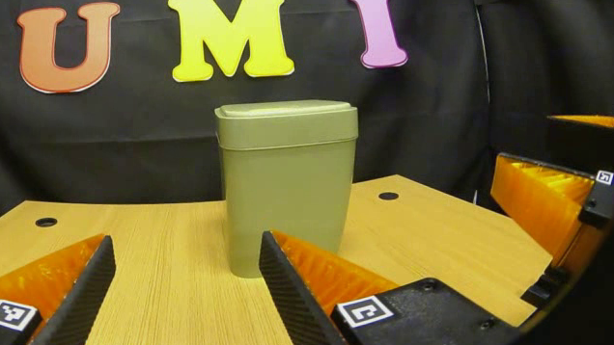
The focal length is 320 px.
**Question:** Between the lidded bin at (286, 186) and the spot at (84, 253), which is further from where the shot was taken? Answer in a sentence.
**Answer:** The lidded bin at (286, 186), it's more distant.

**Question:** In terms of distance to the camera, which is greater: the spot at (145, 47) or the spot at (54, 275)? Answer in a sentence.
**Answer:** I think the spot at (145, 47).

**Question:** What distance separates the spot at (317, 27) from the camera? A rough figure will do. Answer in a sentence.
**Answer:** I'd say 83 cm.

